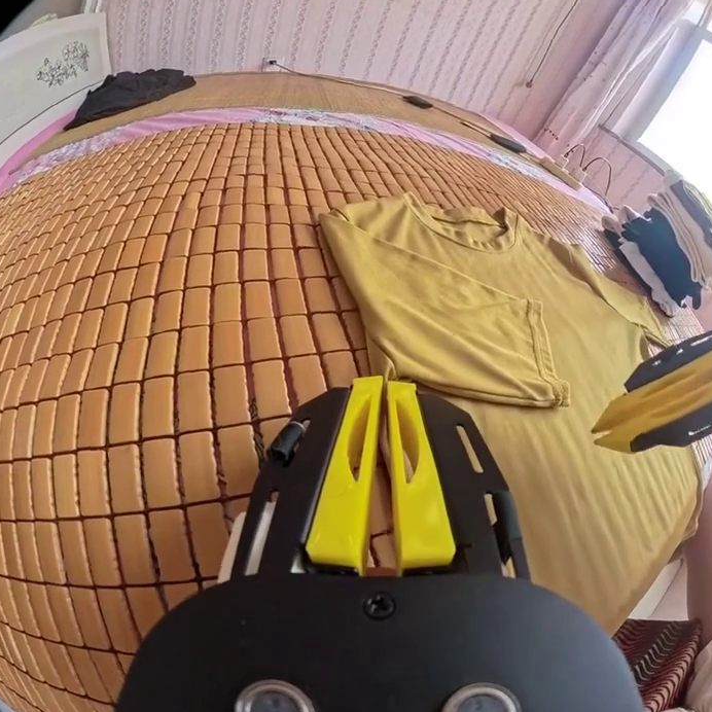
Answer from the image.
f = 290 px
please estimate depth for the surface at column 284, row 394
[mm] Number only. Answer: 176
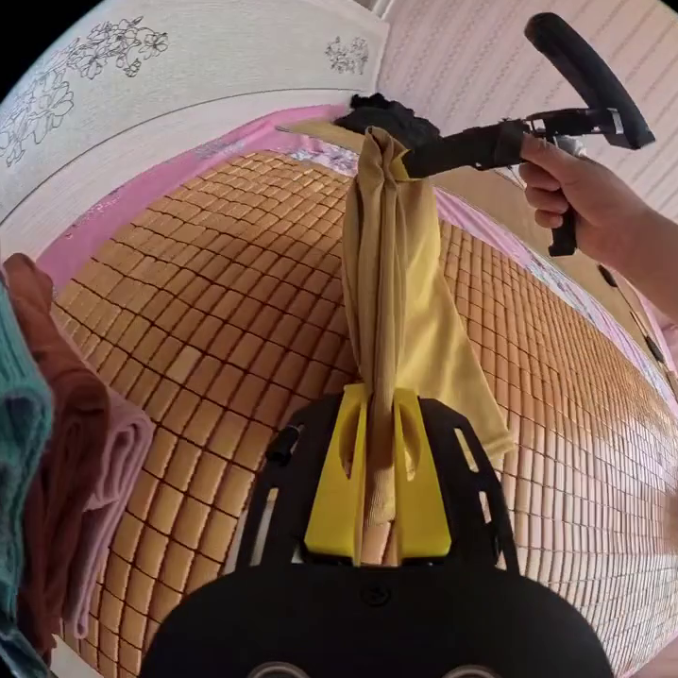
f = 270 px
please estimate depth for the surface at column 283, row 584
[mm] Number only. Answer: 41
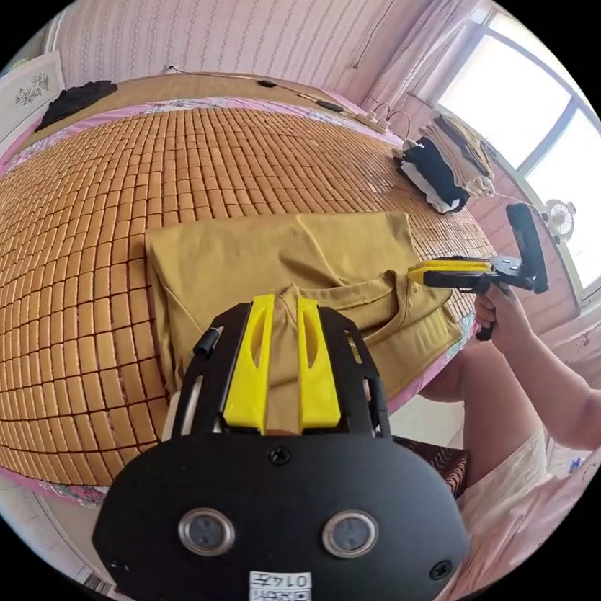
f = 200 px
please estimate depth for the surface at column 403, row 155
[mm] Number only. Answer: 595
